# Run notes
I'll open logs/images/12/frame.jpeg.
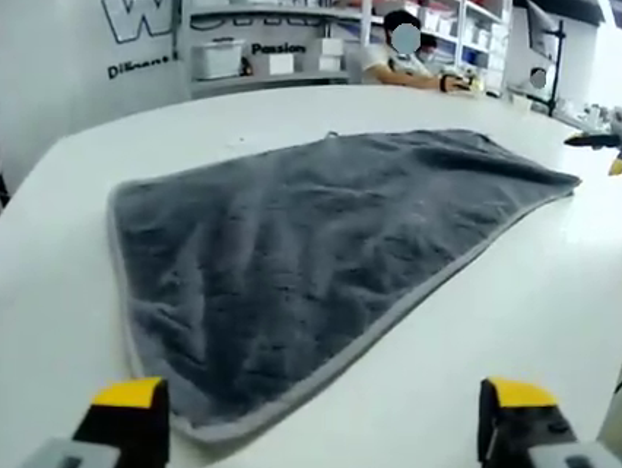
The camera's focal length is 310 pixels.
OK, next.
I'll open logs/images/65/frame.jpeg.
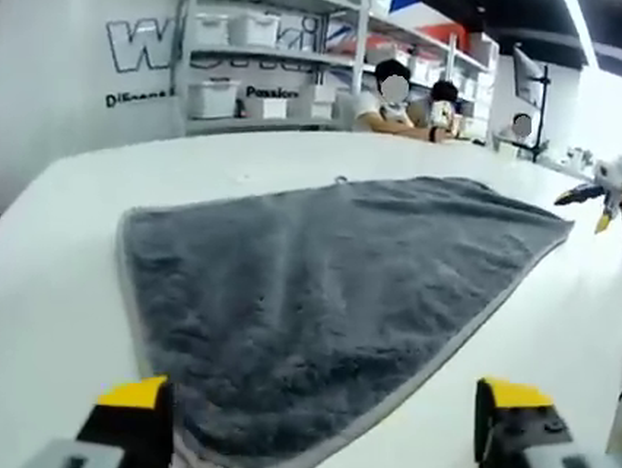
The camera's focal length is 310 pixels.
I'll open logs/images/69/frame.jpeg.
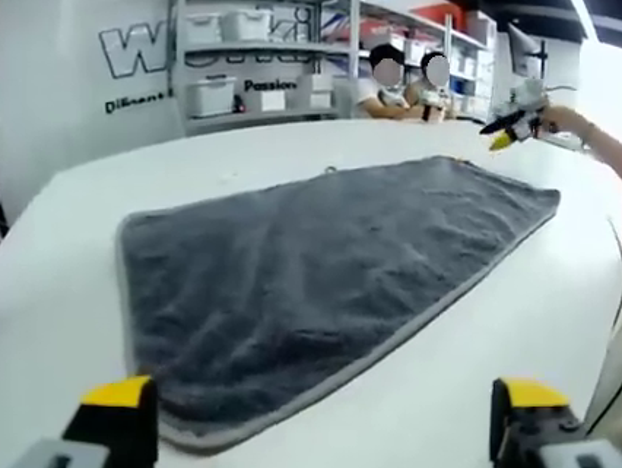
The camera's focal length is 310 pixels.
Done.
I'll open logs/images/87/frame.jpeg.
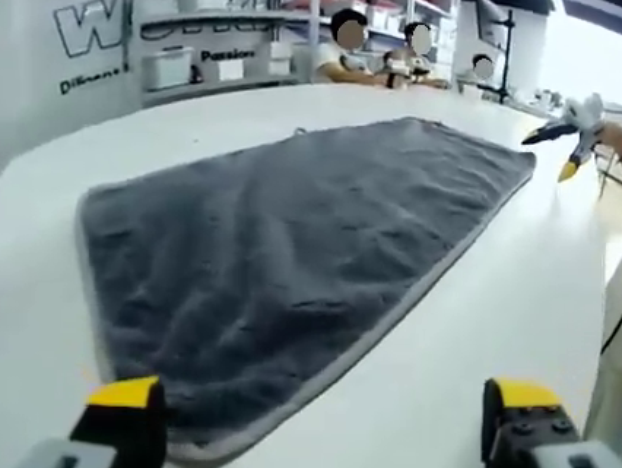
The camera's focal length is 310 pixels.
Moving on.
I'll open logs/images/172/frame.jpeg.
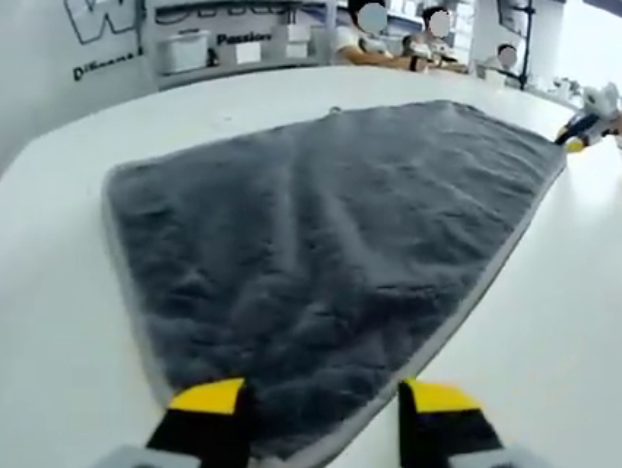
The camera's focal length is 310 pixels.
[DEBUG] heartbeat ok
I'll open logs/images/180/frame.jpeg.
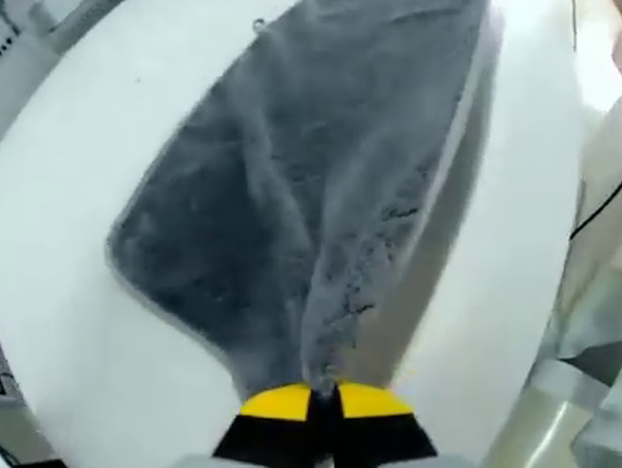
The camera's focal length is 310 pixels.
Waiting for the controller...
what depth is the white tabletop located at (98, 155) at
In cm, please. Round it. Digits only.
34
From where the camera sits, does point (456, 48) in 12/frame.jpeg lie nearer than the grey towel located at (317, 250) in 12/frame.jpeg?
no
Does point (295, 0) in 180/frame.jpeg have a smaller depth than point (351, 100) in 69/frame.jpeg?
yes
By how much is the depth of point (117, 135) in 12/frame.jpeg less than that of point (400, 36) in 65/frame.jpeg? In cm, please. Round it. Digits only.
242
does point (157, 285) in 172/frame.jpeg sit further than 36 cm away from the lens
no
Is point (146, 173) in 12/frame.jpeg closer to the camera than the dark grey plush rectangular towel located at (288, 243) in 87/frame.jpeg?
no
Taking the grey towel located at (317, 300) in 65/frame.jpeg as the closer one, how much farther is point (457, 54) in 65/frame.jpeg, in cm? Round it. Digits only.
304
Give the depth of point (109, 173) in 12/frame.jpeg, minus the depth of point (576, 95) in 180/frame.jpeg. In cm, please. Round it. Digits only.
17
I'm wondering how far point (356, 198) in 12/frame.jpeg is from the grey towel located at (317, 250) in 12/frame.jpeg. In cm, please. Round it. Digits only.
10
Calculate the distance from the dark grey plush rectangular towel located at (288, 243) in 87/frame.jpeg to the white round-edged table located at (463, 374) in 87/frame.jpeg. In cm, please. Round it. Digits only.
15
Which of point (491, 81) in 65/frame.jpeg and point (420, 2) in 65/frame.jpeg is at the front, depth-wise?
point (420, 2) in 65/frame.jpeg
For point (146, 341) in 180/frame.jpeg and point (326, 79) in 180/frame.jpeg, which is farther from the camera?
point (326, 79) in 180/frame.jpeg
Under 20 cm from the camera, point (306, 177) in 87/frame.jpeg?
no
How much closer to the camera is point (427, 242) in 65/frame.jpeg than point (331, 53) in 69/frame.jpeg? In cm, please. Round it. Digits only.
260
